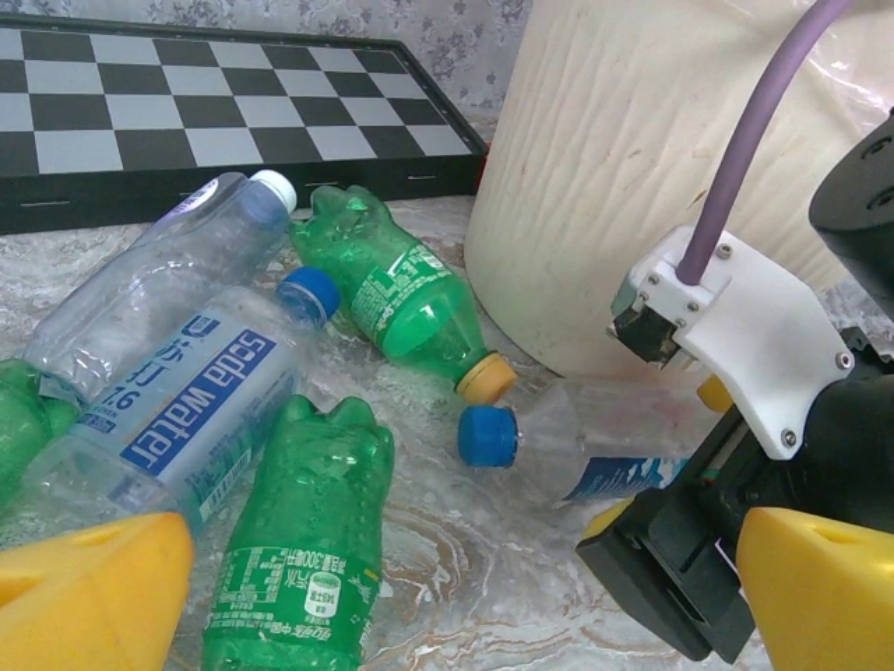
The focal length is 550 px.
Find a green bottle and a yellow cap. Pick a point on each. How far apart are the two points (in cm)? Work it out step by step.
Green bottle: pixel (296, 593), depth ≈ 18.0 cm
Yellow cap: pixel (489, 380), depth ≈ 28.7 cm
Gap in the image plane ≈ 9.4 cm
Depth gap = 28.7 - 18.0 = 10.7 cm
Straight-line distance = √(gap in the image plane² + depth gap²) = √(9.4² + 10.7²) = 14.2 cm
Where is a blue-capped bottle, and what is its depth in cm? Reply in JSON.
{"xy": [165, 441], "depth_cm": 20.3}
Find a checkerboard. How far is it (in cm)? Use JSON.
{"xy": [101, 98], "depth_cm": 34.5}
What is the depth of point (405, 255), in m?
0.300
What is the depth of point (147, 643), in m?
0.082
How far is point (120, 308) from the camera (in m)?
0.239
